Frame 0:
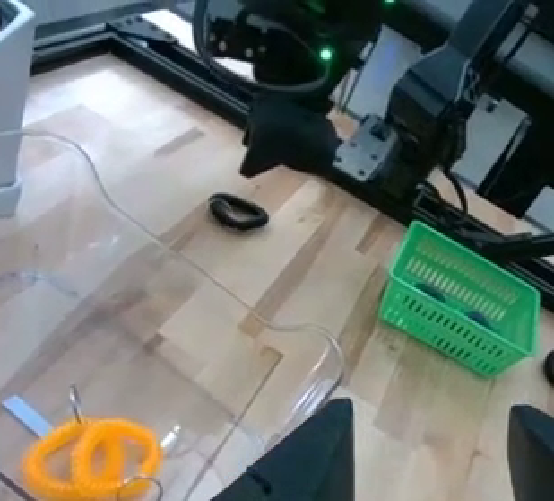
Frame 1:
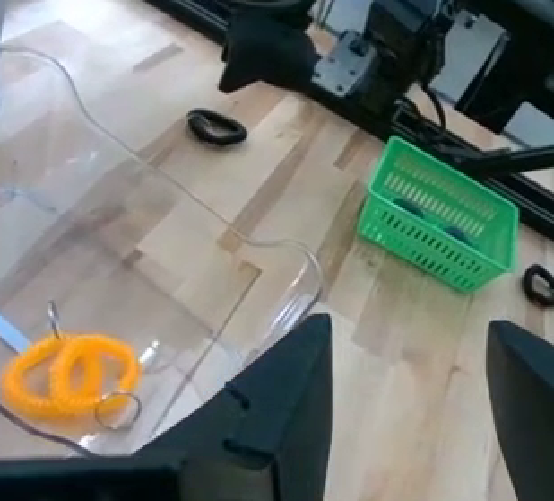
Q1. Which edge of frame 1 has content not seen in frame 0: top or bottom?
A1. bottom

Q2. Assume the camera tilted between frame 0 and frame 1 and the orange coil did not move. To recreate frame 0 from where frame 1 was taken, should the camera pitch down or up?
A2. up

